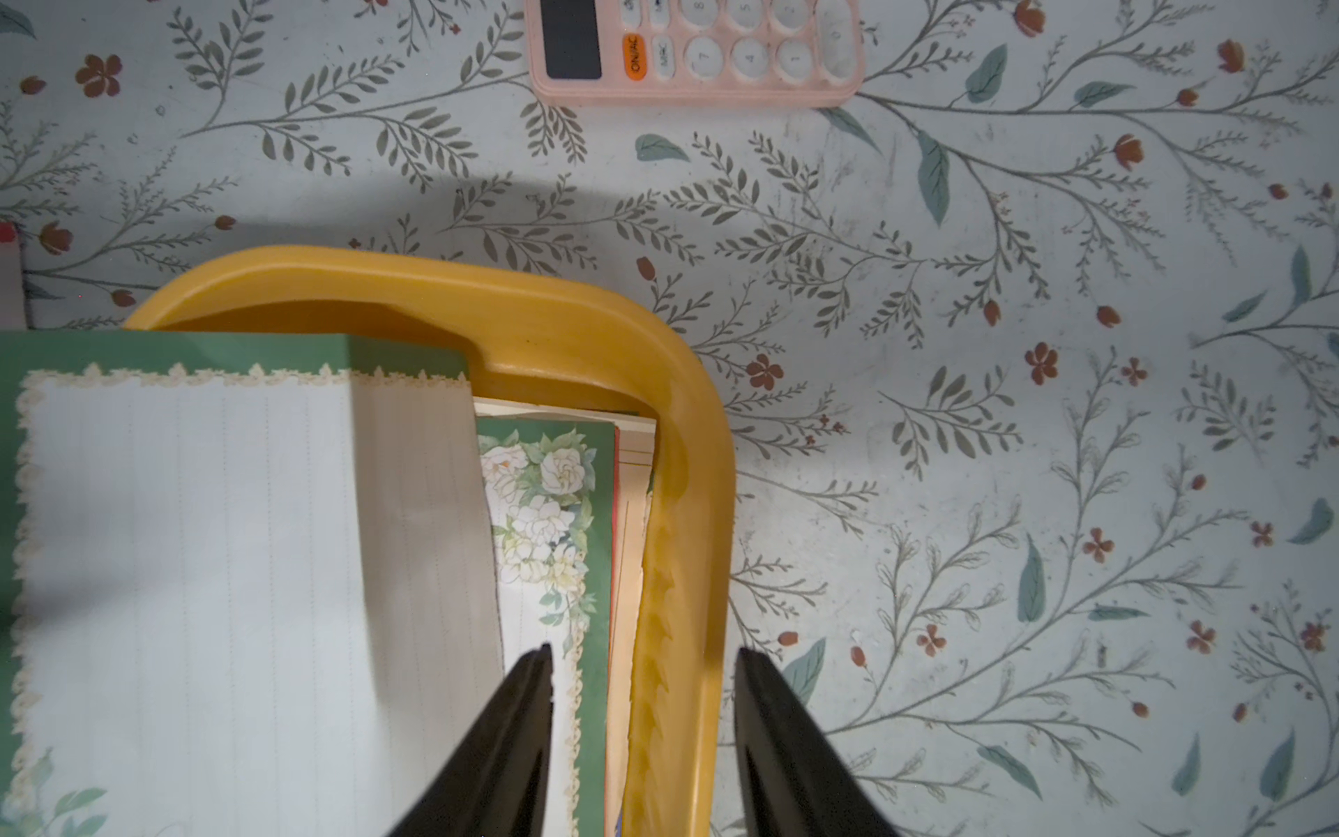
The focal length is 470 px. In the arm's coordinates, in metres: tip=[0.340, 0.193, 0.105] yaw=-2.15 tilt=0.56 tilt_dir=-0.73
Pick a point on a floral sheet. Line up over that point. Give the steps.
Floral sheet: at (539, 508)
Where the gripper would land: (632, 579)
Gap right in the picture ~ -0.033 m
Gap up in the picture ~ 0.025 m
Picture right, in the arm's axes = (cos(yaw), sin(yaw)) = (cos(-2.15), sin(-2.15)) = (-0.547, -0.837)
Picture up, in the arm's axes = (-sin(yaw), cos(yaw)) = (0.837, -0.547)
Move = gap right * picture right + gap up * picture up = -0.033 * (-0.547, -0.837) + 0.025 * (0.837, -0.547) = (0.039, 0.014) m
Target = tip + move = (0.340, 0.193) + (0.039, 0.014) = (0.379, 0.207) m
Distance to move = sqrt(0.039**2 + 0.014**2) = 0.041 m
Lined up before moving (within 0.02 m)? 0.041 >= 0.02, so no
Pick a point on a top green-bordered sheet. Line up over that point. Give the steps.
Top green-bordered sheet: at (187, 545)
Where the gripper would land: (632, 579)
Gap right in the picture ~ -0.113 m
Gap up in the picture ~ 0.021 m
Picture right, in the arm's axes = (cos(yaw), sin(yaw)) = (cos(-2.15), sin(-2.15)) = (-0.547, -0.837)
Picture up, in the arm's axes = (-sin(yaw), cos(yaw)) = (0.837, -0.547)
Move = gap right * picture right + gap up * picture up = -0.113 * (-0.547, -0.837) + 0.021 * (0.837, -0.547) = (0.079, 0.083) m
Target = tip + move = (0.340, 0.193) + (0.079, 0.083) = (0.419, 0.276) m
Distance to move = sqrt(0.079**2 + 0.083**2) = 0.115 m
Lined up before moving (within 0.02 m)? 0.115 >= 0.02, so no
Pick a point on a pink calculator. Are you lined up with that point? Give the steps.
Pink calculator: at (695, 51)
Where the gripper would land: (632, 579)
Gap right in the picture ~ 0.023 m
Gap up in the picture ~ 0.194 m
Picture right, in the arm's axes = (cos(yaw), sin(yaw)) = (cos(-2.15), sin(-2.15)) = (-0.547, -0.837)
Picture up, in the arm's axes = (-sin(yaw), cos(yaw)) = (0.837, -0.547)
Move = gap right * picture right + gap up * picture up = 0.023 * (-0.547, -0.837) + 0.194 * (0.837, -0.547) = (0.150, -0.125) m
Target = tip + move = (0.340, 0.193) + (0.150, -0.125) = (0.490, 0.068) m
Distance to move = sqrt(0.150**2 + (-0.125)**2) = 0.195 m
Lined up (within 0.02 m)? 0.195 >= 0.02, so no
